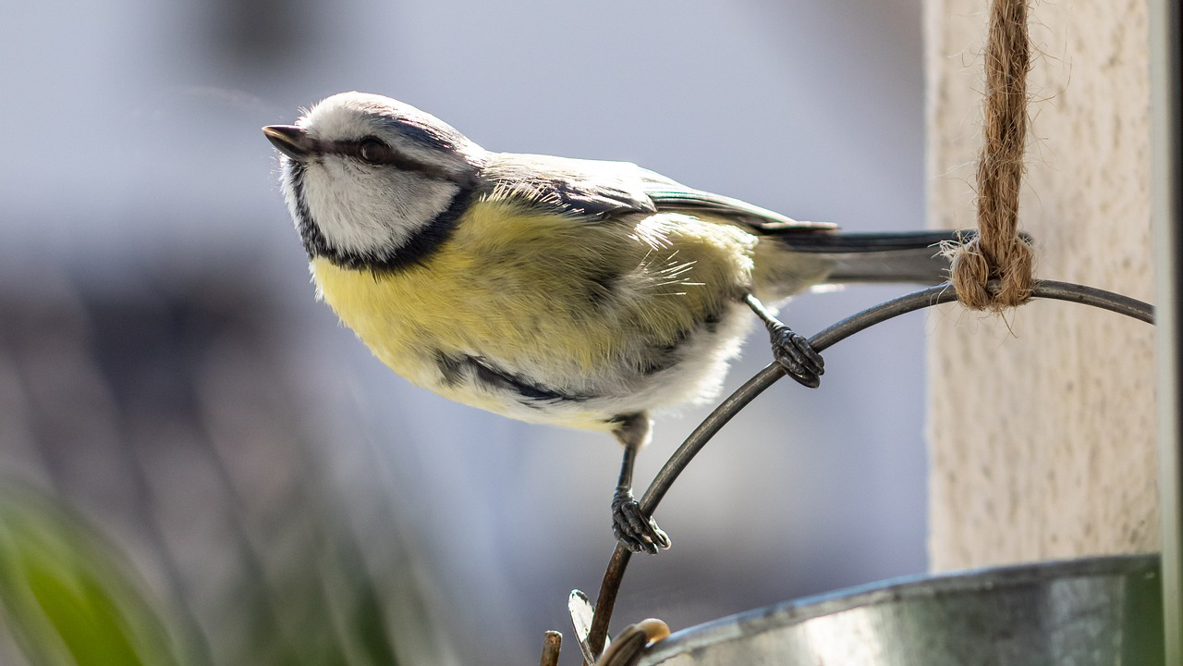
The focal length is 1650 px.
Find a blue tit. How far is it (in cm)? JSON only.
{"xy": [553, 273], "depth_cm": 23.3}
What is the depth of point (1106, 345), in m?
0.237
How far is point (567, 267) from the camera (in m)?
0.235
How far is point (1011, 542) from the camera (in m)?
0.270
